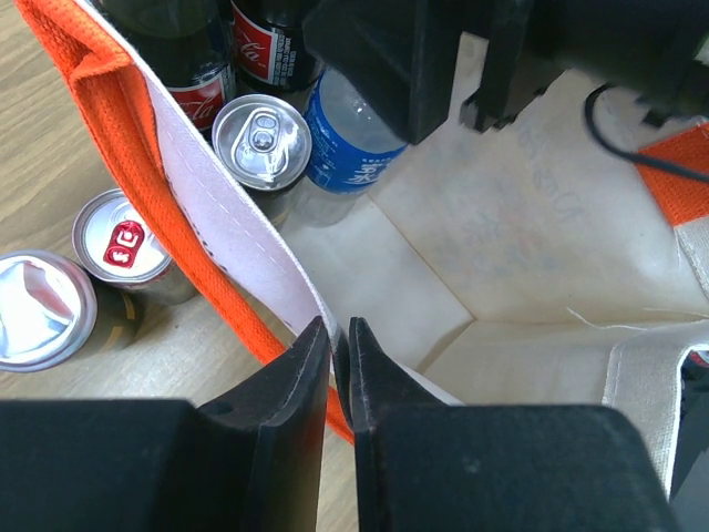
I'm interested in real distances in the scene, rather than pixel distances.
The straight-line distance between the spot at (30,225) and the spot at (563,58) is thirty-eight centimetres.
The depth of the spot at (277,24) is twenty-two centimetres.
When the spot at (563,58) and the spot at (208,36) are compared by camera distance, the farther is the spot at (208,36).
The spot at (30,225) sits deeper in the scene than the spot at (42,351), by fourteen centimetres.
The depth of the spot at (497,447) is three centimetres.
